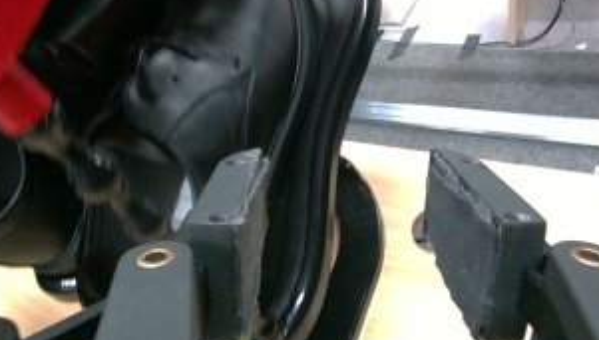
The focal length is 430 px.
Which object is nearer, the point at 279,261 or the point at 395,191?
the point at 279,261

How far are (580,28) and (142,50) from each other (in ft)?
5.32

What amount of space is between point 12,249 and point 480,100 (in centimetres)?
133.3

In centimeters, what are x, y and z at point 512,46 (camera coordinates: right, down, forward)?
(73.8, -42.8, 146.3)

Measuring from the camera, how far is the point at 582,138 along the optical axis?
1143 mm

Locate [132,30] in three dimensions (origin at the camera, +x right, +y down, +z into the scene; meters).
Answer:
(-0.124, -0.104, 0.321)

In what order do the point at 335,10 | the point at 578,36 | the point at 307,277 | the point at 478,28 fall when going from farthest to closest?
the point at 478,28
the point at 578,36
the point at 335,10
the point at 307,277

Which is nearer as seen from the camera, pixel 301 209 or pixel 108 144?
pixel 108 144

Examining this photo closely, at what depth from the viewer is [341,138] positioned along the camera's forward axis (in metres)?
0.28

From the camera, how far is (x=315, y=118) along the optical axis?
273 millimetres

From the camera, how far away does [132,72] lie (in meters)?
0.23

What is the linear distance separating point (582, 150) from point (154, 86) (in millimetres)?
1219

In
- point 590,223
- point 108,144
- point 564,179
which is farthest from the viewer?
point 564,179

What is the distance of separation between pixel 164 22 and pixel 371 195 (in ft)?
0.79

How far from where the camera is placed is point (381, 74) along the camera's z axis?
159.6 centimetres

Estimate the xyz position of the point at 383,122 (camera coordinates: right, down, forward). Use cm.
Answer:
(27.8, -15.9, 143.0)

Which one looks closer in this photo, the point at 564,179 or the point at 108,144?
the point at 108,144

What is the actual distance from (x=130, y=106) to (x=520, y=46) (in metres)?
1.55

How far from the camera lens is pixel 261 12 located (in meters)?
0.27

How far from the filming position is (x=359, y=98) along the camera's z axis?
1.55 meters

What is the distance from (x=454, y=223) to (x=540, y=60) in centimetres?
154.4

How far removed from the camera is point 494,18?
62.81 inches

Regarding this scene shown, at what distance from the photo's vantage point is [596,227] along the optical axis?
33.7 cm
